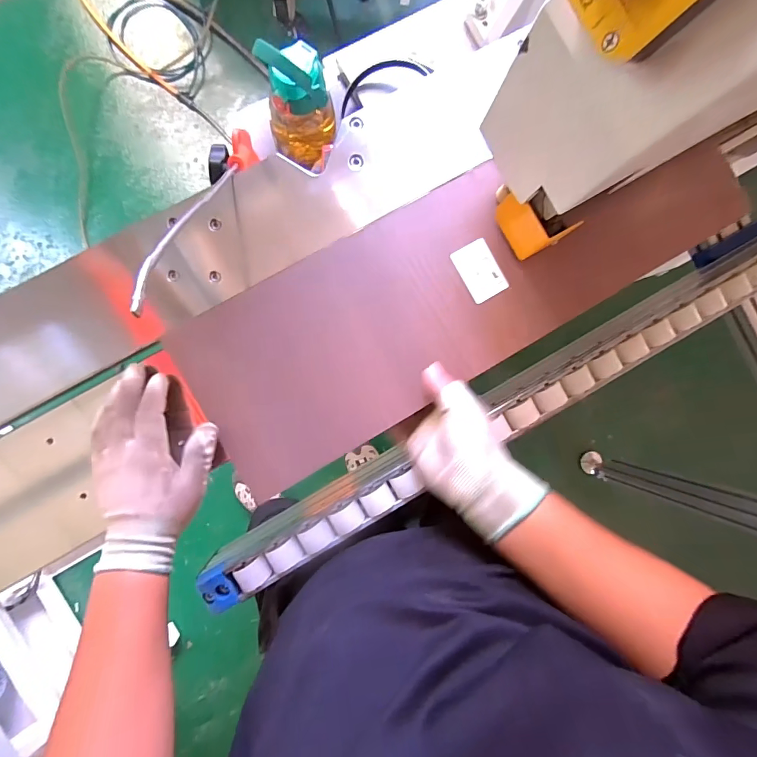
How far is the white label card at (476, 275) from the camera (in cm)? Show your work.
Edges: (465, 245), (493, 297)
Real size ≈ 6.3 cm
Size in the image = √((493 − 465)² + (297 − 245)²) = 59 px
Focal length ≈ 400 px
Distance from the camera = focal length × real size ÷ size in the image = 400 × 6.3 ÷ 59 = 42.7 cm
